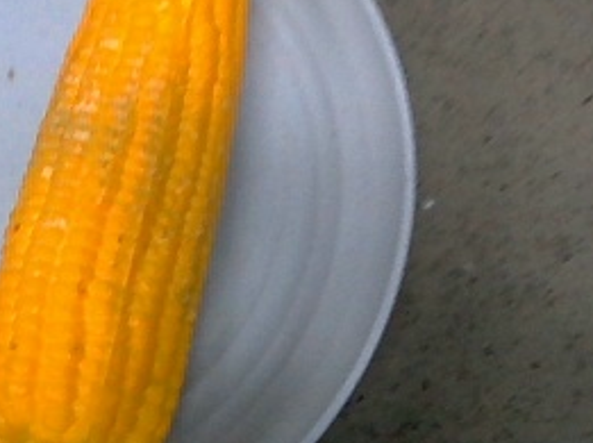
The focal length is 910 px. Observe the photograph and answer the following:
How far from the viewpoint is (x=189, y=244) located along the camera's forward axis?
213 mm

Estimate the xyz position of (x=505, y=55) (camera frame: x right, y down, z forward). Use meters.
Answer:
(0.066, -0.053, 0.288)

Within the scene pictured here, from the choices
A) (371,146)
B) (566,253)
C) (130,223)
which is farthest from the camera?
(566,253)

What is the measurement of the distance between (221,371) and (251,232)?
3.8cm

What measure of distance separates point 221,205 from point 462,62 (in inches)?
3.61

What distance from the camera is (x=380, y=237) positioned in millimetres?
243

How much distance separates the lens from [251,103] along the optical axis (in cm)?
25.9

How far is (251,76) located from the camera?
0.260 meters

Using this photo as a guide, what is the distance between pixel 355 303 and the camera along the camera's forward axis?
238mm

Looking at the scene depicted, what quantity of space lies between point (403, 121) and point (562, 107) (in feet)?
0.224

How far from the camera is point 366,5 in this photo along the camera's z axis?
9.89 inches

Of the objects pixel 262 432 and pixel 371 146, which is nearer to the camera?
pixel 262 432

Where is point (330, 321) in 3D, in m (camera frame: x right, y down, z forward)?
(0.008, 0.026, 0.240)

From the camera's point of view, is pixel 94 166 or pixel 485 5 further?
pixel 485 5

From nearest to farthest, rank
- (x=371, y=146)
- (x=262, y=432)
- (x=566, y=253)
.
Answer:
(x=262, y=432), (x=371, y=146), (x=566, y=253)

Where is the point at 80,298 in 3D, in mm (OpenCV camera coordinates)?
(-47, 17, 196)

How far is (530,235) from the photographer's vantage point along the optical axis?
10.74 inches

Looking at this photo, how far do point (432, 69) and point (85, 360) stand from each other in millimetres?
147

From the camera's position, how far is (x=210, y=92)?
224 millimetres

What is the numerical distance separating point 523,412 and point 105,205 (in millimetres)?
132

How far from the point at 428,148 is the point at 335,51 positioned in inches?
1.69

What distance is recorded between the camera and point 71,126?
0.692 feet
